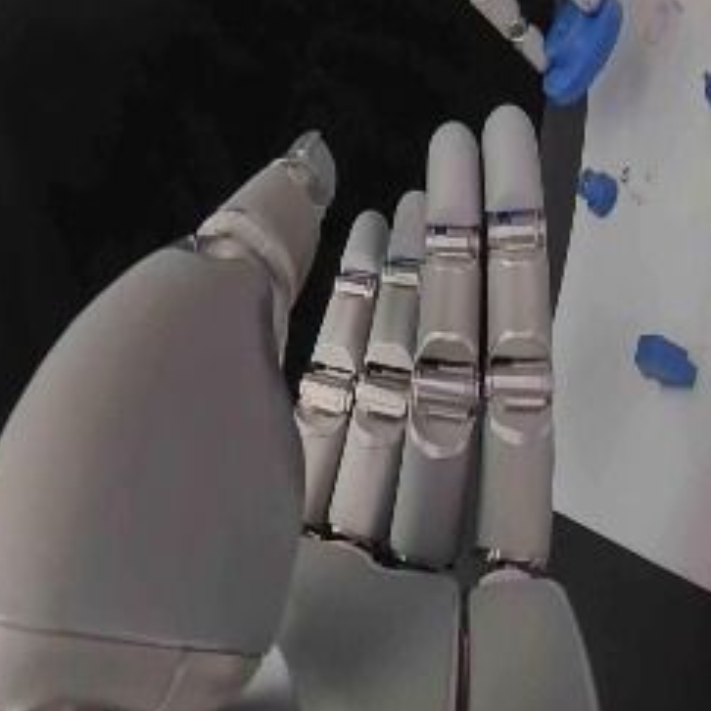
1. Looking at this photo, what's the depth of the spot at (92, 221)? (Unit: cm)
51 centimetres.
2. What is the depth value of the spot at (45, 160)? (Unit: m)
0.51 metres.
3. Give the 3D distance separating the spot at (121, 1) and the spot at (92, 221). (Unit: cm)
36 centimetres.
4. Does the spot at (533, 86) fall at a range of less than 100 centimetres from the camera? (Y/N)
Y.
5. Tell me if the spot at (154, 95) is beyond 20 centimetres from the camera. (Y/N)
Y.
